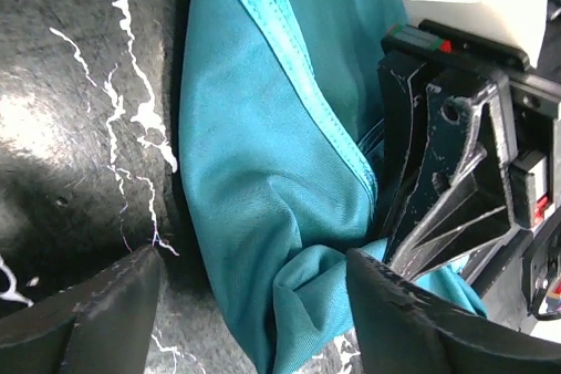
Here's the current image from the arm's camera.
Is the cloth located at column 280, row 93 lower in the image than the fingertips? no
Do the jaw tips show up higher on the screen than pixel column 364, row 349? yes
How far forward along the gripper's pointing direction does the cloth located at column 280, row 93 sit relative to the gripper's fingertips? approx. 0.064 m
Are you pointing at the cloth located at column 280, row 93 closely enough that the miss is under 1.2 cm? no
